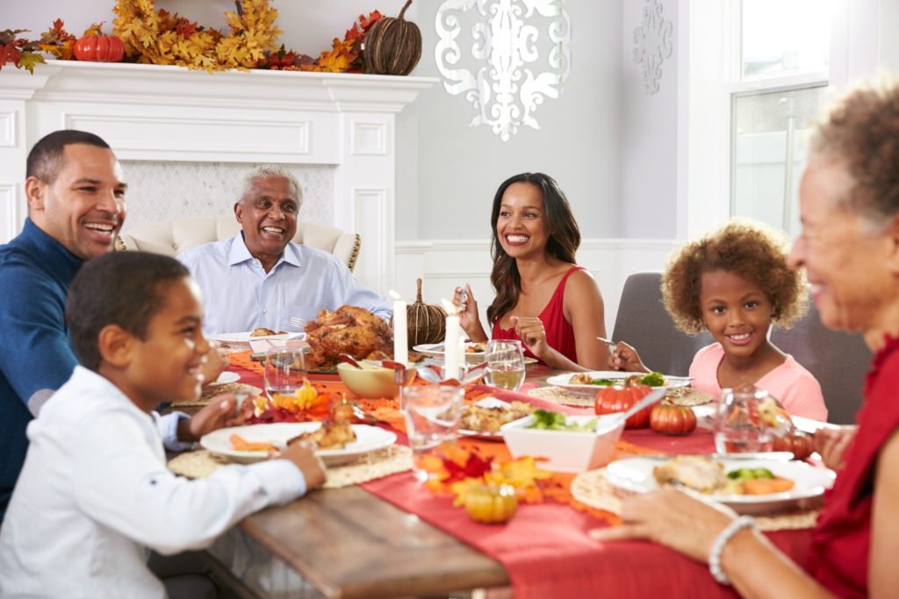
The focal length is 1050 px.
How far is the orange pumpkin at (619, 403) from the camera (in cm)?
198.5
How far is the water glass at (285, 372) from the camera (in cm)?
217.4
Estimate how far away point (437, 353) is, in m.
2.896
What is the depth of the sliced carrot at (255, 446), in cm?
165.1
